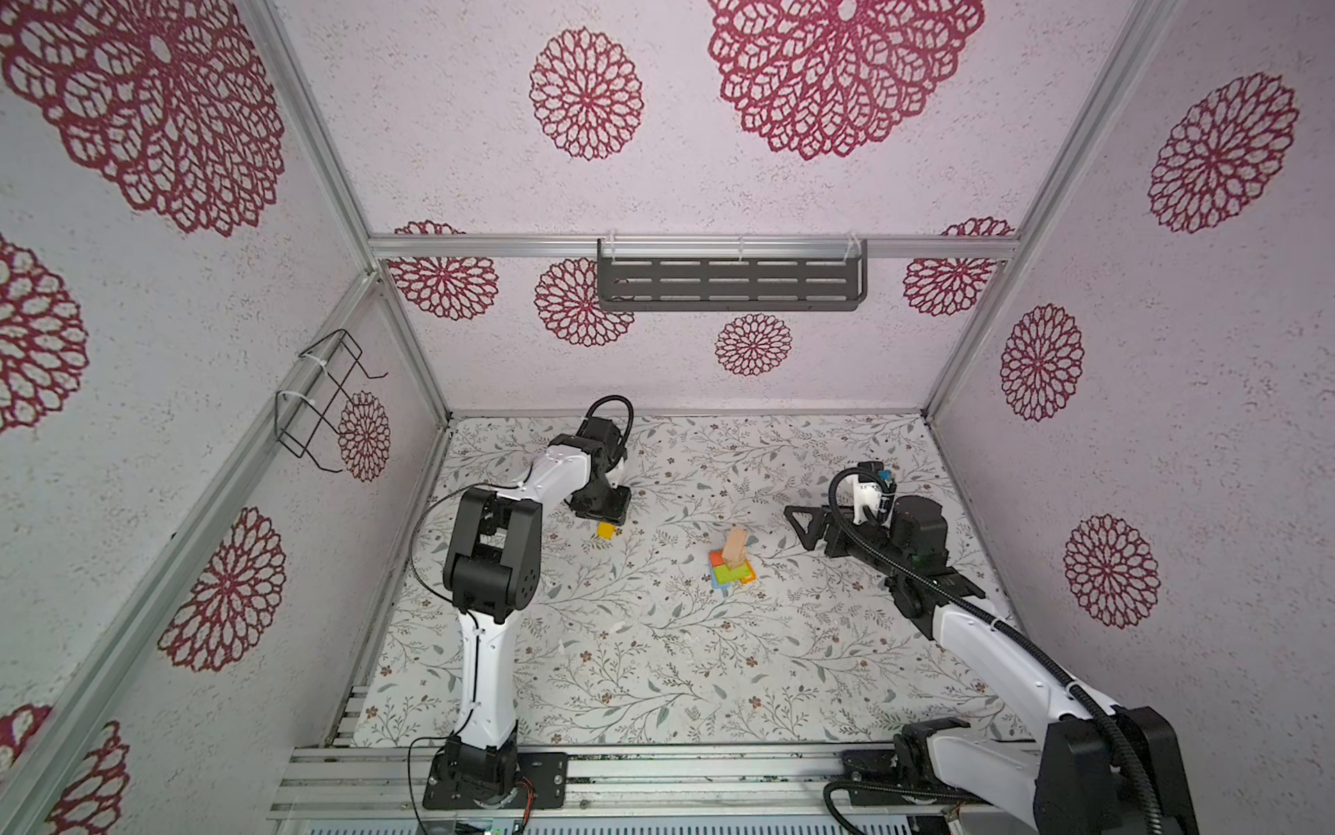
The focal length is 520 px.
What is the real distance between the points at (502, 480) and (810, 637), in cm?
69.4
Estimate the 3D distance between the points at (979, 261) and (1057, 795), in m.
0.922
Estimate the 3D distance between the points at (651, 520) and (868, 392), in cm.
62.7
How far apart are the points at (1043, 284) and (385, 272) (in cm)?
121.4
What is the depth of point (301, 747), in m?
0.798
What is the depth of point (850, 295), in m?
0.953
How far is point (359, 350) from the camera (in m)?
0.878
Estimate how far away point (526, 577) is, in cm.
58.7
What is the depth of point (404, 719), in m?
0.811
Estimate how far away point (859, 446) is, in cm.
118.6
